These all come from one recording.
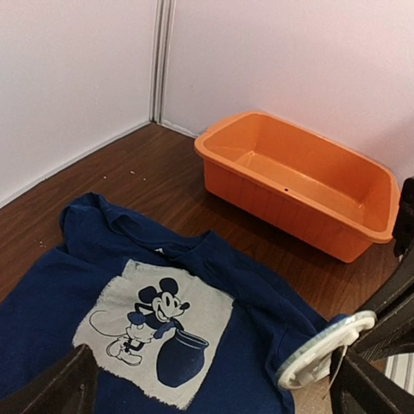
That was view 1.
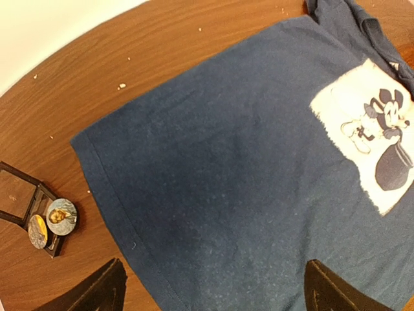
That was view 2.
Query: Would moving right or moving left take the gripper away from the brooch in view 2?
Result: right
